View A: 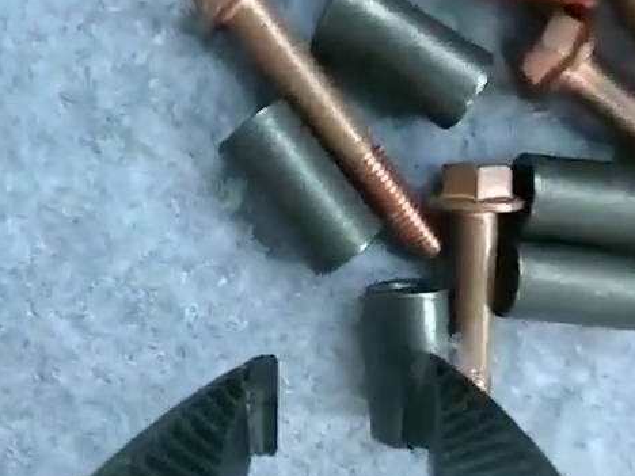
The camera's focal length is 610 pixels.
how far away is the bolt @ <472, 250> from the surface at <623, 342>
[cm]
4.8cm
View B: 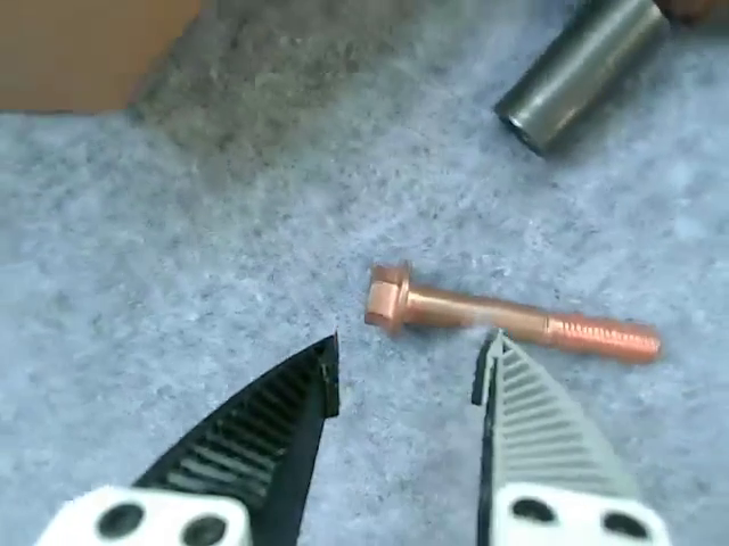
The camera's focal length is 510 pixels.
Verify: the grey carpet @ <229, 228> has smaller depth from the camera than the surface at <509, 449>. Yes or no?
no
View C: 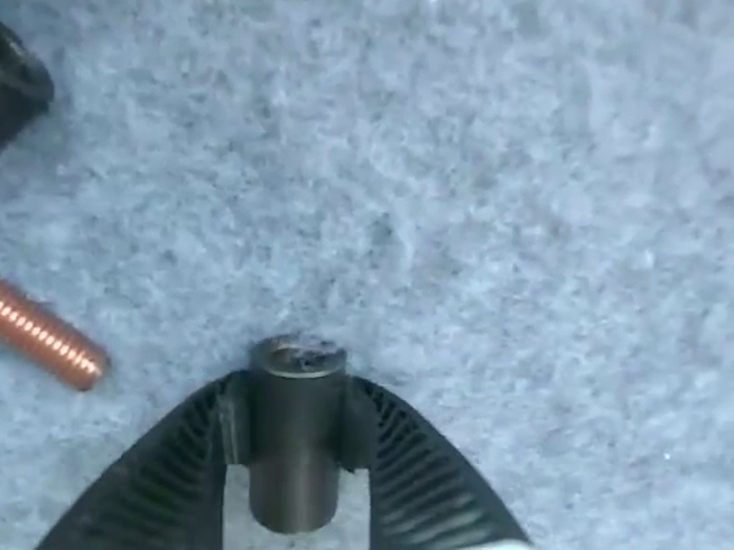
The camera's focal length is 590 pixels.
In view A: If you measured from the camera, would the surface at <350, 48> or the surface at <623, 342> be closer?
the surface at <350, 48>
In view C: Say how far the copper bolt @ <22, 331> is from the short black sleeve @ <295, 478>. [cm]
5.9cm
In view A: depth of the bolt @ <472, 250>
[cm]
12.8cm
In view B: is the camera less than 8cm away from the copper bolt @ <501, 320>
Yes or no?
no
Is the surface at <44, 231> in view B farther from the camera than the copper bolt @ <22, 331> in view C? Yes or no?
yes
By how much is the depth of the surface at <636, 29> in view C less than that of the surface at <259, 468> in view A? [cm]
3.5cm
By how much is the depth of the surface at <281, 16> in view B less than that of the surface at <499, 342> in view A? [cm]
2.0cm
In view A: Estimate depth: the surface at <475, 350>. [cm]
13.2cm
